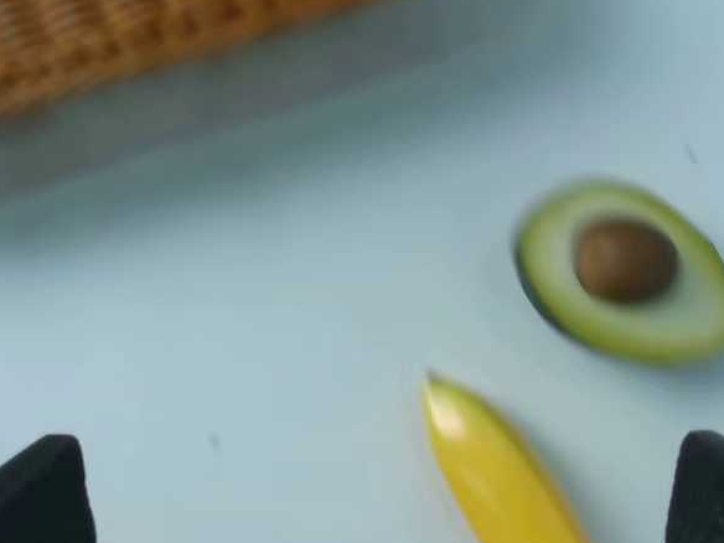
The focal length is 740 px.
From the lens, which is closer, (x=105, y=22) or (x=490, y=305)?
(x=105, y=22)

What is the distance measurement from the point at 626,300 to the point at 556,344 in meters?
0.044

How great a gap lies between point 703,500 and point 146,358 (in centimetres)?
22.2

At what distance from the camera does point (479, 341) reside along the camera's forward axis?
297 mm

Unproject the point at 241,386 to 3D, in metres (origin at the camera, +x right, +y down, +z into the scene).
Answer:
(-0.047, 0.044, 0.290)

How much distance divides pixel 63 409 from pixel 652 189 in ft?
0.814

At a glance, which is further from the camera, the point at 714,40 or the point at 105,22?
the point at 714,40

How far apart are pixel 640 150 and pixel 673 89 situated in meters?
0.030

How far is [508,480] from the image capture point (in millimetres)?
262

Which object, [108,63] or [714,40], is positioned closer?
[108,63]

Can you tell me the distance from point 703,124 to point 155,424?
25.0cm

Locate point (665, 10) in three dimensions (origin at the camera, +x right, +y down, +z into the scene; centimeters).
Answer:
(12.6, -10.8, 31.5)

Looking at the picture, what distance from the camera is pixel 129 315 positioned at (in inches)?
11.41

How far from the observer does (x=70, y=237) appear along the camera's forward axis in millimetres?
292

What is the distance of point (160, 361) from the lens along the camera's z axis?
0.289 metres

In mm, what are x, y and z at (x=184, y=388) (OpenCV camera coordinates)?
(-69, 45, 288)

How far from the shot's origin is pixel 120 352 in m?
0.288

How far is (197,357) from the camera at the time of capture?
11.40 inches

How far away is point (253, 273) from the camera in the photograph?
294 millimetres

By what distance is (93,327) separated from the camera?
28.9 cm
